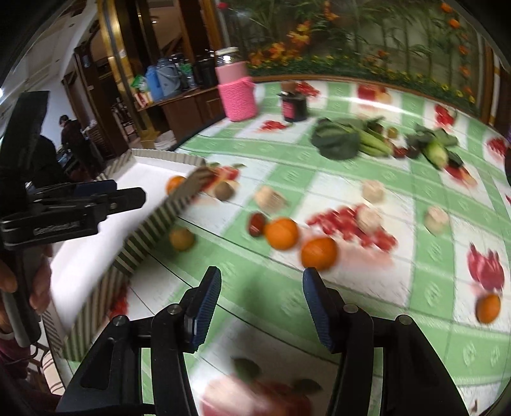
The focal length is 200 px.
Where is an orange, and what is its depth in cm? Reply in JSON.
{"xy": [281, 233], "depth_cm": 16.7}
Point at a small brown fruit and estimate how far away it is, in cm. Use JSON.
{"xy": [181, 237], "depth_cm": 19.1}
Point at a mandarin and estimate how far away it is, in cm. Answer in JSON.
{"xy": [174, 181], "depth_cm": 23.4}
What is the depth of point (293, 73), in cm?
94.8
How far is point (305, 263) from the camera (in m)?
0.149
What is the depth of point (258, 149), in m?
0.313
